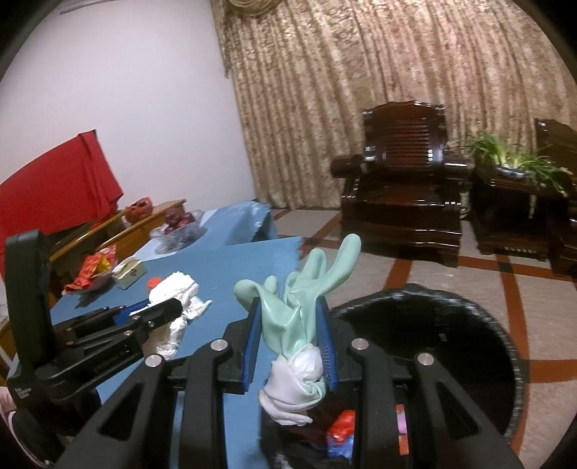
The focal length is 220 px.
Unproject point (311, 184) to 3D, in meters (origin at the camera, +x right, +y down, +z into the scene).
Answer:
(0.249, -0.674, 2.369)

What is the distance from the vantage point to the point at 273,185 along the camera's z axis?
2634mm

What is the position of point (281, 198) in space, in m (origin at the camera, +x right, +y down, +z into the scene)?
(-0.088, -0.582, 2.651)

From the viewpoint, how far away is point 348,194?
4.411 feet

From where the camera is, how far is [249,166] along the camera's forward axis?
8.874 ft

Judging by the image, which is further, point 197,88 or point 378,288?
point 197,88

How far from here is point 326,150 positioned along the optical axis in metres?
2.089

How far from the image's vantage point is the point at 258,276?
20.62 inches

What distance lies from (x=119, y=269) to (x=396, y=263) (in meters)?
1.385

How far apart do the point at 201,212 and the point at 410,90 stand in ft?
6.017

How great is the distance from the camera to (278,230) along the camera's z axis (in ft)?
6.890

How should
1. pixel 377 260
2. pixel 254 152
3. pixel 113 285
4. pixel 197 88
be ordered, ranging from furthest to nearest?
pixel 254 152
pixel 197 88
pixel 377 260
pixel 113 285

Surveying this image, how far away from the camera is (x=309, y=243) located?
1.730m

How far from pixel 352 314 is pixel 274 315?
24.5 centimetres

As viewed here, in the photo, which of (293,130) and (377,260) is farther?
(293,130)

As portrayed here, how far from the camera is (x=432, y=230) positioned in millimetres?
1054

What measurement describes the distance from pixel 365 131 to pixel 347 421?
6.065 feet

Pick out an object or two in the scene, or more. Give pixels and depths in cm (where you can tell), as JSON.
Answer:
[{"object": "potted plant", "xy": [519, 162]}, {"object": "snack bag", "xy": [94, 271]}, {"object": "mint-green rubber glove", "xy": [307, 289], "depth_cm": 12.9}]
